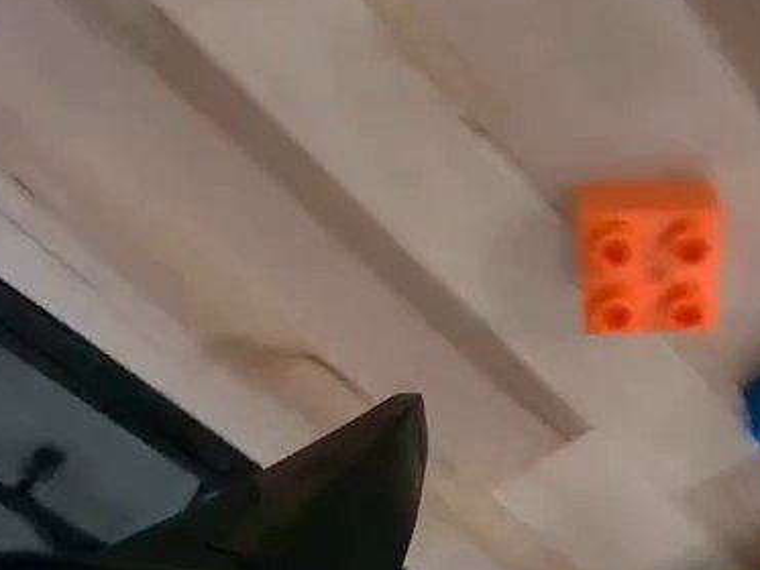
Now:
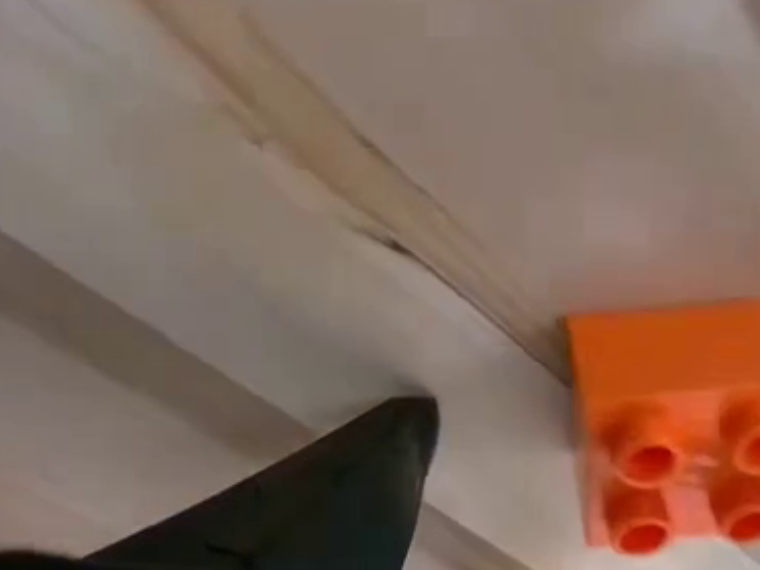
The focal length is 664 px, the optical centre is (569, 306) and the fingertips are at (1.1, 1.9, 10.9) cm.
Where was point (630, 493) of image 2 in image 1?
[606, 287]
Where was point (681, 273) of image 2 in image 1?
[648, 158]
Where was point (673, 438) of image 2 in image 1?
[630, 239]
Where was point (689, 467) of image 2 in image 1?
[643, 267]
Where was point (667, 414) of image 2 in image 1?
[628, 226]
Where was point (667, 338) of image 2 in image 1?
[635, 194]
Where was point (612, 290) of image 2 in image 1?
[604, 166]
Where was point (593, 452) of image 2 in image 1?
[585, 265]
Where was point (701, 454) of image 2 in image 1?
[651, 258]
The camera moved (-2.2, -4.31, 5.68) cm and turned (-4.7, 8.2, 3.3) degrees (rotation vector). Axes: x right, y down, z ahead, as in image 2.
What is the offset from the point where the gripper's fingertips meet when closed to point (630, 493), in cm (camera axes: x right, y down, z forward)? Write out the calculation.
Same point in image 1: (606, 287)
Lens distortion: small
With the camera's turn undone = (606, 287) rotated by (4.7, -8.2, -3.3) degrees = (508, 233)
Disparity in y = 233 - 493 = -260 px
Pixels from centre = 233 - 306 = -73 px
Depth = (focal length * move down - pixels from centre * move ahead) / disparity = (664 * (-4.31) - (-73) * 5.68) / (-260) = (-2861.84 - (-414.64)) / (-260) = -2447.2 / (-260) = 9.4 cm
Right of the camera = (x - centre x) * depth / focal length = (630 - 569) * 9.4 / 664 = 0.9 cm
Down from the camera = (y - centre y) * depth / focal length = (493 - 306) * 9.4 / 664 = 2.6 cm
From the fingertips = (right, down, depth) - fingertips = (0.9, 2.6, 9.4) - (1.1, 1.9, 10.9) = (-0.2, 0.7, -1.5) cm
Between the fingers? yes
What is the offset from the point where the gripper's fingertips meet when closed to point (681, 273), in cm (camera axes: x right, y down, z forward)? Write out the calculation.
Same point in image 1: (648, 158)
Lens distortion: small
With the camera's turn undone = (648, 158) rotated by (4.7, -8.2, -3.3) degrees = (543, 99)
Disparity in y = 99 - 273 = -174 px
Pixels from centre = 99 - 306 = -207 px
Depth = (focal length * move down - pixels from centre * move ahead) / disparity = (664 * (-4.31) - (-207) * 5.68) / (-174) = (-2861.84 - (-1175.76)) / (-174) = -1686.08 / (-174) = 9.7 cm
Right of the camera = (x - centre x) * depth / focal length = (681 - 569) * 9.7 / 664 = 1.6 cm
Down from the camera = (y - centre y) * depth / focal length = (273 - 306) * 9.7 / 664 = -0.5 cm
From the fingertips = (right, down, depth) - fingertips = (1.6, -0.5, 9.7) - (1.1, 1.9, 10.9) = (0.5, -2.4, -1.2) cm
Between the fingers? no
